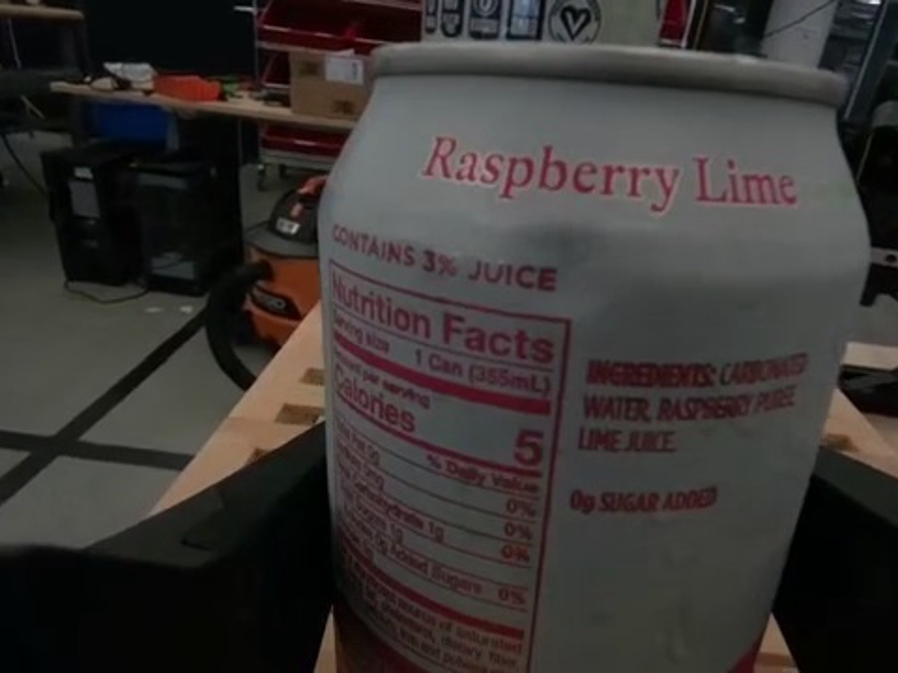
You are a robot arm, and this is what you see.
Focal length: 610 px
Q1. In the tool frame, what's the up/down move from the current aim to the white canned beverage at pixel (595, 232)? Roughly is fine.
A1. Up by 2 inches

